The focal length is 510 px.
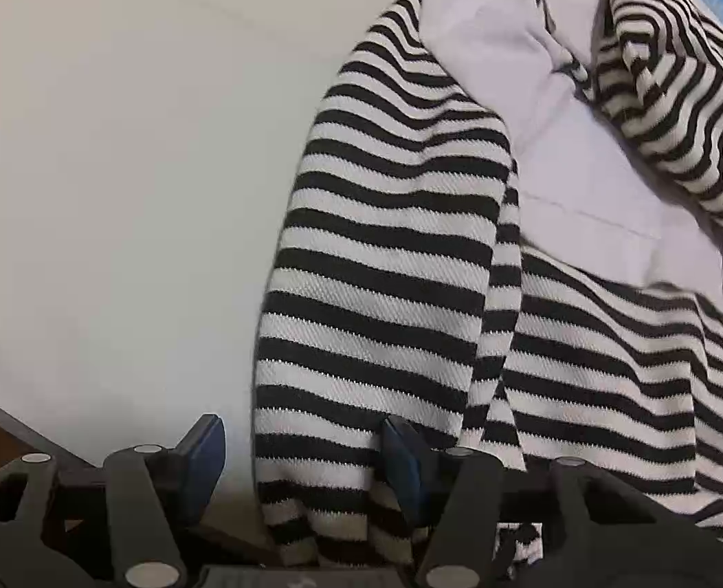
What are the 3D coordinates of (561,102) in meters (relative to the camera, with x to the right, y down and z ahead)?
(0.108, -0.100, 0.243)

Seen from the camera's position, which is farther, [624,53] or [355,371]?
[624,53]

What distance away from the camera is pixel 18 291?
15.7 cm

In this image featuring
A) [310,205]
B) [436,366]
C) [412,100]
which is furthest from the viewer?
[412,100]

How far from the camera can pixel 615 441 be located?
0.18 meters

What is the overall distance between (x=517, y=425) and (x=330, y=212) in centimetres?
10.6

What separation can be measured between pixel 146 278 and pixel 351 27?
6.27 inches

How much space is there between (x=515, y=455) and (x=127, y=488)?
133 mm

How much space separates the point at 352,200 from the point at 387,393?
70mm

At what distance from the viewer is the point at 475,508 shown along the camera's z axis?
7.9 cm

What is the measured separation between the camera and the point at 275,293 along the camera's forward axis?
0.559 feet

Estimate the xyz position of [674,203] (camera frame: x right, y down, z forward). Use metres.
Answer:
(0.184, -0.053, 0.254)

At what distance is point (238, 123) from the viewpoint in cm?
19.9

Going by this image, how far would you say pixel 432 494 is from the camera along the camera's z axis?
0.09 m

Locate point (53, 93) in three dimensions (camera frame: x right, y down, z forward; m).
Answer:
(-0.131, -0.089, 0.180)

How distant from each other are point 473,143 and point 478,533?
0.500 ft

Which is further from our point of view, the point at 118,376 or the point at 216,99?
the point at 216,99

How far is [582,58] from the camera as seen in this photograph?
0.26 meters

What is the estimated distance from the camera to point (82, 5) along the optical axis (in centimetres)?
19.5

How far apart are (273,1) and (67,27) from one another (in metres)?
0.10

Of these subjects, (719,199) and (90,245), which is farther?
(719,199)

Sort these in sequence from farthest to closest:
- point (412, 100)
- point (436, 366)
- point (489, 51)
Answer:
point (489, 51) > point (412, 100) > point (436, 366)

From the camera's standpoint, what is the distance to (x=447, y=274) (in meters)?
0.16
